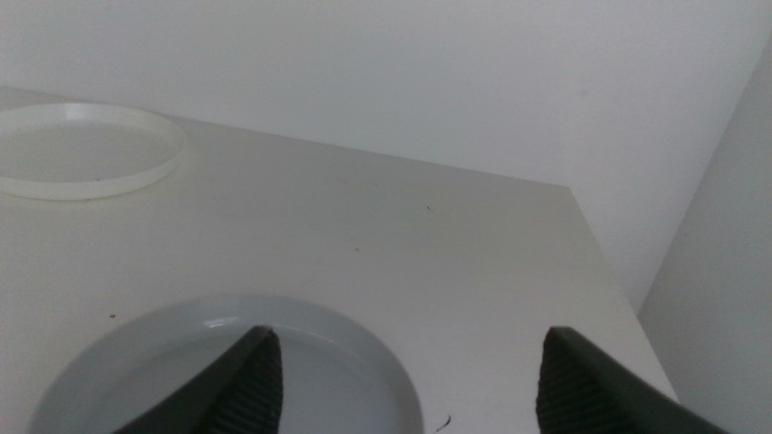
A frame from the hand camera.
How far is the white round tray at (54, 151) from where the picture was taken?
Depth: 52.2 cm.
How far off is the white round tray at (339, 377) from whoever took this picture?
Approximately 32.0 cm.
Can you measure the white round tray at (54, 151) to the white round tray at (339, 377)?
~38.4 cm
